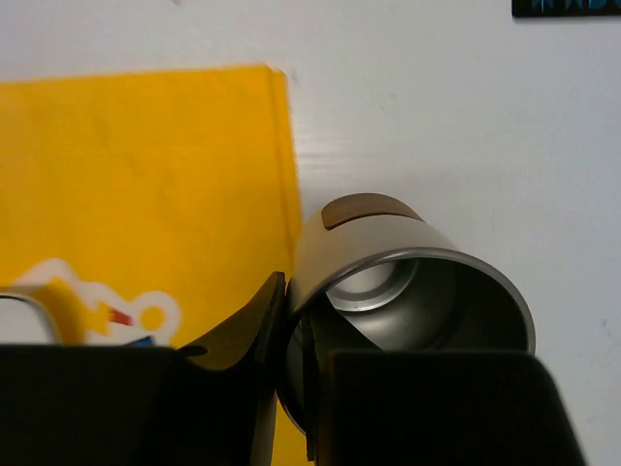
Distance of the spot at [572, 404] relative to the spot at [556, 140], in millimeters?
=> 195 mm.
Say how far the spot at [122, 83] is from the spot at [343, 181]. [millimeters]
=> 145 mm.
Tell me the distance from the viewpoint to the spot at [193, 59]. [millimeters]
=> 226 mm.
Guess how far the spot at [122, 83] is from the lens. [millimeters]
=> 222 mm.
